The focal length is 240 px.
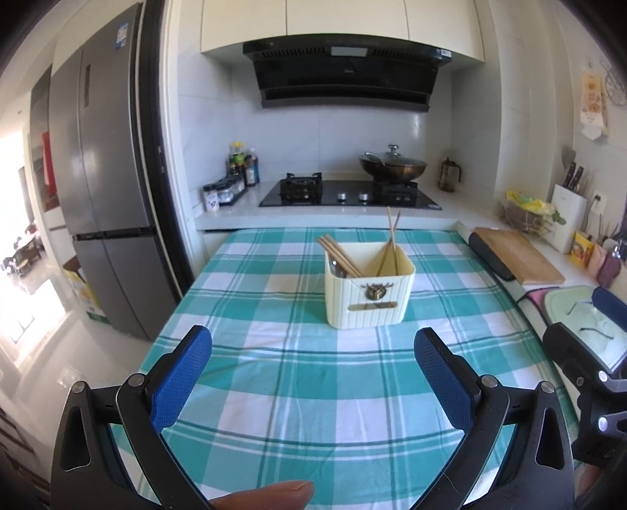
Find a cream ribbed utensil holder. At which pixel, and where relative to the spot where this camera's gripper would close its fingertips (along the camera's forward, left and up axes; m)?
(368, 294), offset (0.282, -0.101, -0.027)

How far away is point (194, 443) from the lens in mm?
250

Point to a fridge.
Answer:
[106,196]

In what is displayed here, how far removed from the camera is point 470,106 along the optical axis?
83.2 centimetres

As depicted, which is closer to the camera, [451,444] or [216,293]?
[451,444]

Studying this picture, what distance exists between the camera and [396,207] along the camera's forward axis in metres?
0.884

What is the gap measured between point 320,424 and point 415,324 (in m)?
0.281

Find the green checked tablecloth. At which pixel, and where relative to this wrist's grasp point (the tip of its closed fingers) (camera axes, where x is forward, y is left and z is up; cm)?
(314, 385), offset (22.6, -0.5, -16.8)

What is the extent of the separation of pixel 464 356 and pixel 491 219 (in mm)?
726

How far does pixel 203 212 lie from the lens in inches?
35.91

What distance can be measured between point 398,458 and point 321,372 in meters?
0.195

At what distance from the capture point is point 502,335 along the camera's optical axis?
0.389 meters

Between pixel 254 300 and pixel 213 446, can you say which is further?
pixel 254 300

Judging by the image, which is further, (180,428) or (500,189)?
(500,189)

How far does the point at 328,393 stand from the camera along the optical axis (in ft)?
1.118

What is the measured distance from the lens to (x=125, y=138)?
63.7 centimetres

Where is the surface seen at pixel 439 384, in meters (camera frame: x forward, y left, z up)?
(0.079, -0.052, -0.051)

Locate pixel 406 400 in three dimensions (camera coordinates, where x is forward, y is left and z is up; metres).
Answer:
(0.315, -0.150, -0.222)

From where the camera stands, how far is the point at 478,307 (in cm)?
47.2

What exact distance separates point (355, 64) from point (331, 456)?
131.4cm
